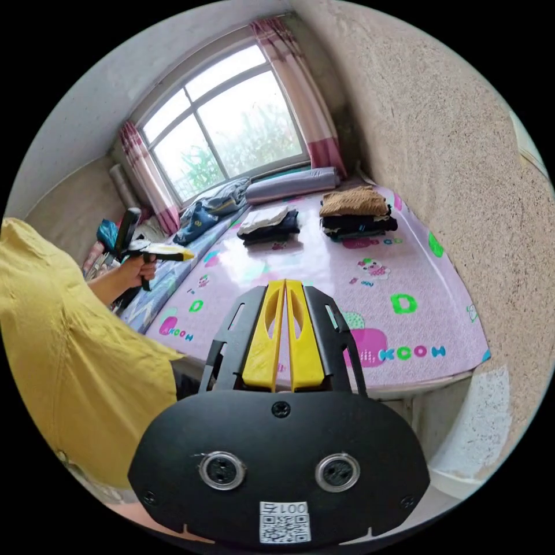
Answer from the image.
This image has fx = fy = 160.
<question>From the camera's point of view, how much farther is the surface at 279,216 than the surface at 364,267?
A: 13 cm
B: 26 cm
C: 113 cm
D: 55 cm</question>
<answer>B</answer>
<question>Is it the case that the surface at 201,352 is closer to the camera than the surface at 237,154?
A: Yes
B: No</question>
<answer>A</answer>
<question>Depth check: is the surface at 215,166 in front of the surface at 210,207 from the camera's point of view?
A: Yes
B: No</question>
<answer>B</answer>
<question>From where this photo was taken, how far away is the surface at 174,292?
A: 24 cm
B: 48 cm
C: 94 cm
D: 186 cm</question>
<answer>C</answer>
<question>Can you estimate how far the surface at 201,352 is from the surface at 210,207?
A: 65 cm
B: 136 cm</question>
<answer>B</answer>
